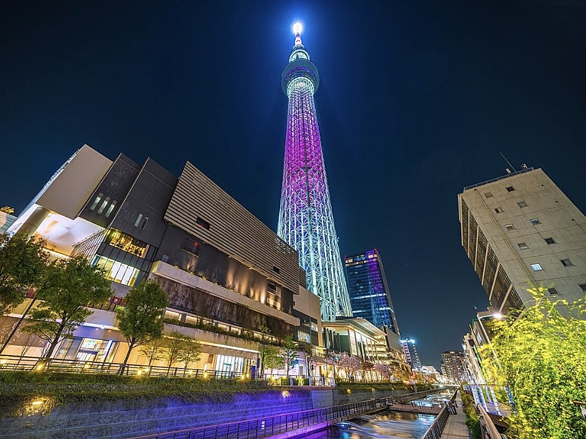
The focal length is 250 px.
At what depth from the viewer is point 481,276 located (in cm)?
4947

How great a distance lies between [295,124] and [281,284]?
5511 centimetres

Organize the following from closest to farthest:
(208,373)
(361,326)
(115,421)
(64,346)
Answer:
(115,421) < (64,346) < (208,373) < (361,326)

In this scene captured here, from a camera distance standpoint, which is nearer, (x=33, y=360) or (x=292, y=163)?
(x=33, y=360)

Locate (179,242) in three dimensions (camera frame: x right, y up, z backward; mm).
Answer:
(-13687, -2797, -29420)

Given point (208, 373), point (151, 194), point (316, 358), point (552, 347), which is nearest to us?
point (552, 347)

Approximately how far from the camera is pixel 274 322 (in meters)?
38.8

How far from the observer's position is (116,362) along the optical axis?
69.6 feet

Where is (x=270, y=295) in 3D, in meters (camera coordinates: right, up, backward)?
(-3.92, -12.56, -41.14)

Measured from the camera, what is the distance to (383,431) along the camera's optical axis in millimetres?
19279

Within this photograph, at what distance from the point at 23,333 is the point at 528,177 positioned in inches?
2306

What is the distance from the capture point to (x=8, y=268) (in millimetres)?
12448

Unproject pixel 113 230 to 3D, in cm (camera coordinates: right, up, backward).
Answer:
(-1804, -111, -2448)

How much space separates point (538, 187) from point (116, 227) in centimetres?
5215

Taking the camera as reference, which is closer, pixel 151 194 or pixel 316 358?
pixel 151 194

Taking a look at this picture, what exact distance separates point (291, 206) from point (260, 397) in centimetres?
5106

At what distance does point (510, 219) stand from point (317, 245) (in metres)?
37.3

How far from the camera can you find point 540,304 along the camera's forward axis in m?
9.32

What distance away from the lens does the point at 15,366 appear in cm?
1377

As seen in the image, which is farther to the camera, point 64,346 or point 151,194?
point 151,194

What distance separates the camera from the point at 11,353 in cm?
1791

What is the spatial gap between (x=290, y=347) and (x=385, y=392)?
28.2 metres

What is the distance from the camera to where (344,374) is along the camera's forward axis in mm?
55744
